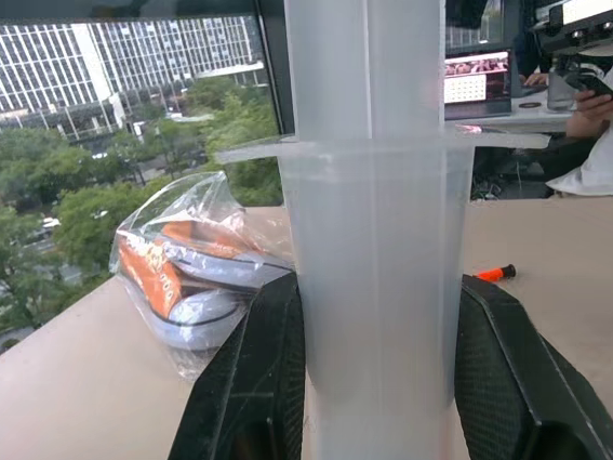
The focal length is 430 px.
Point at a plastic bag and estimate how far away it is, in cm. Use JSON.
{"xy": [194, 271], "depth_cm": 36.3}
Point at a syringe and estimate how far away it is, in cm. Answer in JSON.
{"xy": [371, 271], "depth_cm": 7.8}
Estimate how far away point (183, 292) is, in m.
0.355
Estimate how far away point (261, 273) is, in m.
0.363
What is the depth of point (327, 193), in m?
0.076
